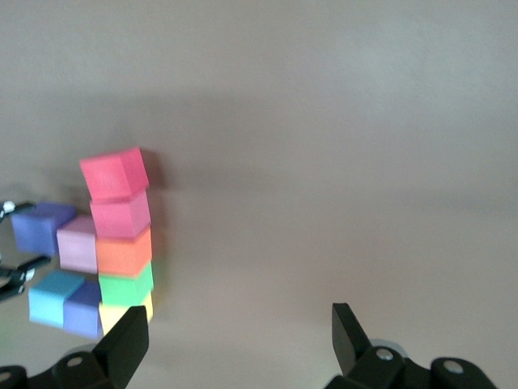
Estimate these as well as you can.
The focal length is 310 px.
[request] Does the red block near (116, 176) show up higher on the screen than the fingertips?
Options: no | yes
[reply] yes
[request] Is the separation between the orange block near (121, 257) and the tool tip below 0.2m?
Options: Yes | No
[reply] No
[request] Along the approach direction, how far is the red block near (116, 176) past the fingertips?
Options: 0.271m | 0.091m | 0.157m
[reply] 0.271m
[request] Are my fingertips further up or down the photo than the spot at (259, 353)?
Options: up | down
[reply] up
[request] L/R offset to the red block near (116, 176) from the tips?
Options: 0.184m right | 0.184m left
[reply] 0.184m left
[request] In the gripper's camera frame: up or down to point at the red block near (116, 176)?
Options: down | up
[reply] up
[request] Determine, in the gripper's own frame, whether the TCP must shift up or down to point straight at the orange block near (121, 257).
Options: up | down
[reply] down
